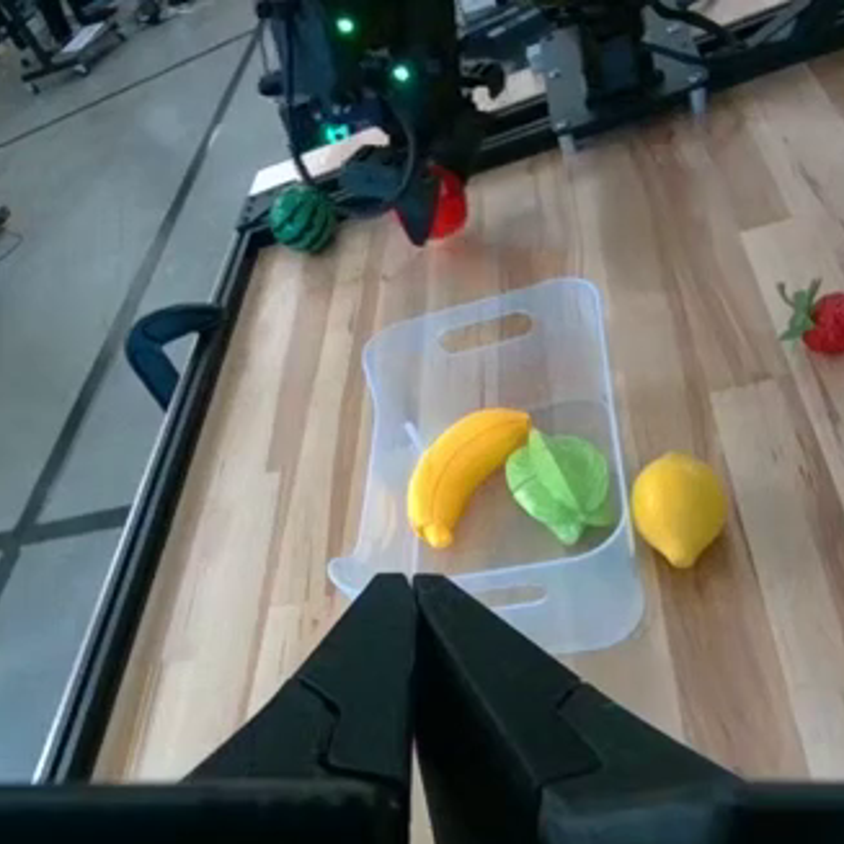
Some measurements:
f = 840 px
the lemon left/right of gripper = right
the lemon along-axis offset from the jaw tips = 0.268 metres
